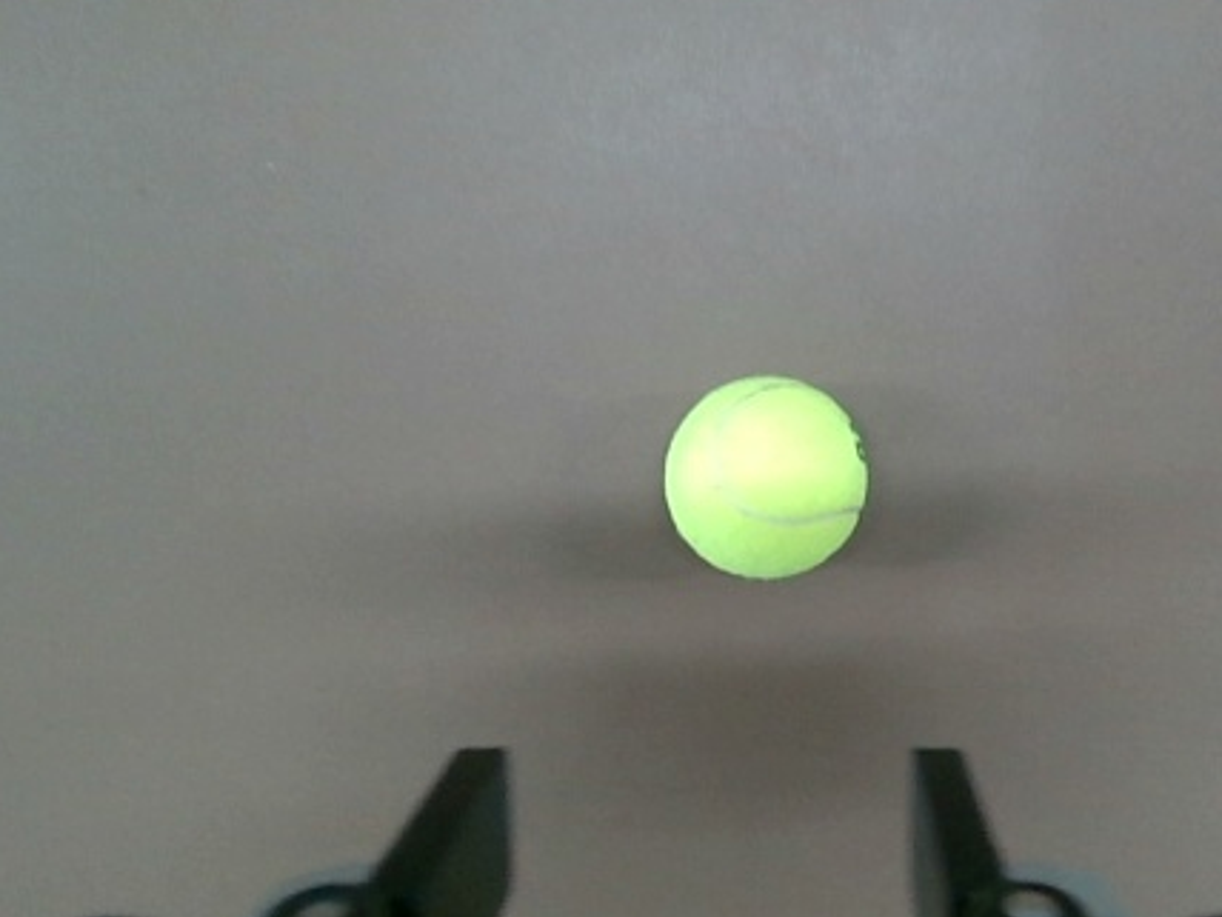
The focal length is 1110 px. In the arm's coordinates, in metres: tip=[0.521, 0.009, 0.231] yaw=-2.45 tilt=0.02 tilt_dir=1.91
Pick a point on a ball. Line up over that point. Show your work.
Ball: at (769, 478)
Spot straight below the gripper: (750, 510)
Offset right in the image ≈ 0.006 m
Offset up in the image ≈ 0.011 m
Image right, in the arm's axes = (cos(yaw), sin(yaw)) = (cos(-2.45), sin(-2.45)) = (-0.770, -0.638)
Image up, in the arm's axes = (-sin(yaw), cos(yaw)) = (0.638, -0.770)
Move = offset right · image right + offset up · image up = 0.006 · (-0.770, -0.638) + 0.011 · (0.638, -0.770) = (0.002, -0.012) m
New position = tip + move = (0.521, 0.009) + (0.002, -0.012) = (0.523, -0.003) m
Distance to move = √(0.002² + (-0.012)²) = 0.012 m
Lined up already (within 0.02 m)? 0.012 < 0.02, so yes
